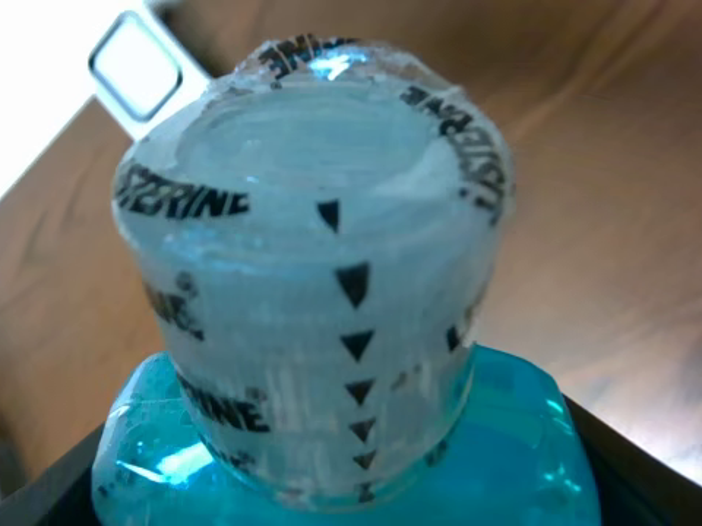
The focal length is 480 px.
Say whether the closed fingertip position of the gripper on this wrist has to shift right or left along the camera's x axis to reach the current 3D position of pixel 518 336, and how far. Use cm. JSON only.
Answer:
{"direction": "right", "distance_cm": 13.4}

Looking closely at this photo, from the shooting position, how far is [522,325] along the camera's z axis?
374 millimetres

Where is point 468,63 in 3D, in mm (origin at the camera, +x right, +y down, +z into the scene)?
(97, -165, 395)

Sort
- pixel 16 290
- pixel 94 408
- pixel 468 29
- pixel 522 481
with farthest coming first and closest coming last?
pixel 16 290 > pixel 94 408 > pixel 468 29 > pixel 522 481

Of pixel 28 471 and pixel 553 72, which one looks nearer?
pixel 553 72

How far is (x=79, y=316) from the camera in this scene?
538mm

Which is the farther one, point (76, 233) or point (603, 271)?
point (76, 233)

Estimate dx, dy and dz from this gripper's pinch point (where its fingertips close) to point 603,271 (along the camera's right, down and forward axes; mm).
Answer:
(190, -29, 261)

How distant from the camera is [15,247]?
22.86 inches

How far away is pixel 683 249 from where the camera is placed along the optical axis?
340 millimetres

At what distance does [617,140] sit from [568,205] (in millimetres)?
57

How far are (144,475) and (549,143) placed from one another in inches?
14.85

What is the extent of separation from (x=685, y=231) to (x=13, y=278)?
2.318ft

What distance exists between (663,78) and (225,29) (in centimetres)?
39.0

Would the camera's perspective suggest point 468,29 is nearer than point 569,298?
No

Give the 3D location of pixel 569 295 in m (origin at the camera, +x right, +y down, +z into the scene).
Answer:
(0.163, 0.025, 0.363)

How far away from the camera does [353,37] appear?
1.414ft

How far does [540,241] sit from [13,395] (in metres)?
0.632

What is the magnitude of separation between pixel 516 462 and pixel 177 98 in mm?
427

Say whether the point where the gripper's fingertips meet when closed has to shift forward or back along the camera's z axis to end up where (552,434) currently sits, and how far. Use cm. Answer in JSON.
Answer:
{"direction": "back", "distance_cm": 2.6}

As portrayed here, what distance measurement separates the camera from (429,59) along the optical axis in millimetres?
407

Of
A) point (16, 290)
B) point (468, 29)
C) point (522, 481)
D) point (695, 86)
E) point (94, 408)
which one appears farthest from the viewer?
point (16, 290)

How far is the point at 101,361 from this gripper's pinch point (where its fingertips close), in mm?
517

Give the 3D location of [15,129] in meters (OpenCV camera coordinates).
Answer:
(-0.384, -0.153, 0.517)

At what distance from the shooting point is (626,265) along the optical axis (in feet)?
1.152

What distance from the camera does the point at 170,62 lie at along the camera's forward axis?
407mm

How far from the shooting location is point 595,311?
357 millimetres
